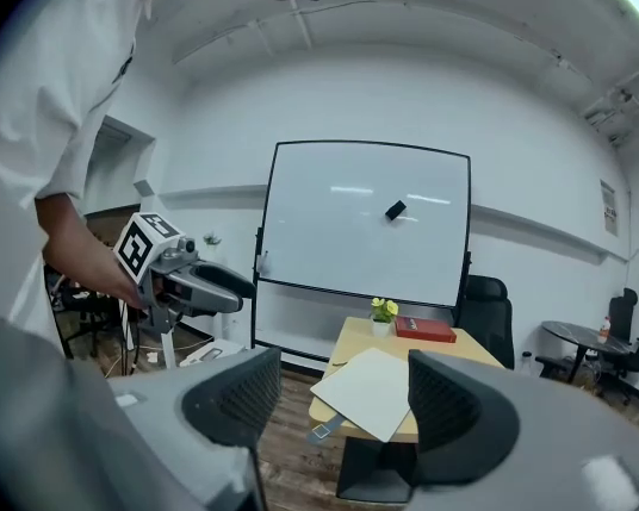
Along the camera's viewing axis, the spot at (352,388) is 37 cm out.
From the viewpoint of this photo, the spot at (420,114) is 102 cm away.
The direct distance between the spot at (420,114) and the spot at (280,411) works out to 233 cm.
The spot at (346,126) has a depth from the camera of 117 cm.
